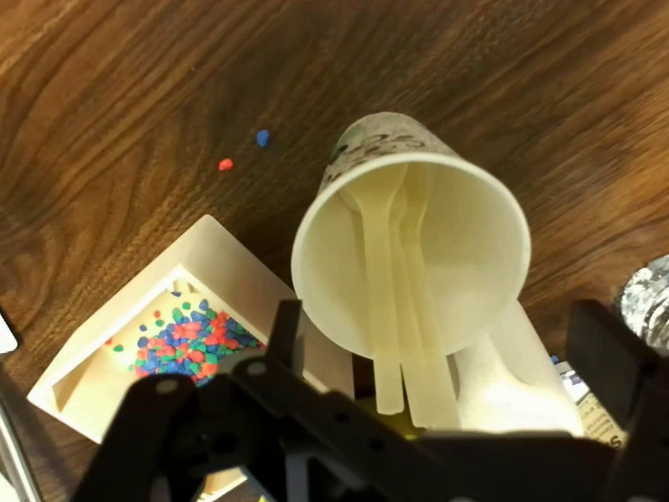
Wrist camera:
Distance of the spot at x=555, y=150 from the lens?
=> 285 millimeters.
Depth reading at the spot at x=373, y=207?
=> 238 millimeters.
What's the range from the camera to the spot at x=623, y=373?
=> 127 millimeters.
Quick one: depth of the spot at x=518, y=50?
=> 259 millimeters.
